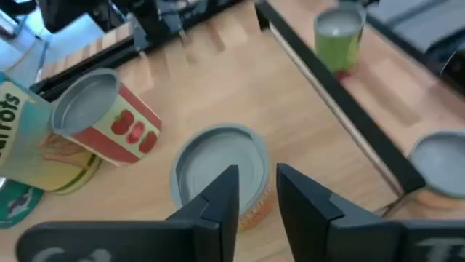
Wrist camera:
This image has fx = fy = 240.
Query: The low teal can seen at (19, 196) right of the gripper?
Result: no
Query: in my own camera frame should I move up or down so I'm pointing straight at the low teal can seen at (19, 196)
Result: down
Query: Determine if the end effector, advanced 3.6 centimeters along its pointing direction, would still be short of the low teal can seen at (19, 196).
Result: yes
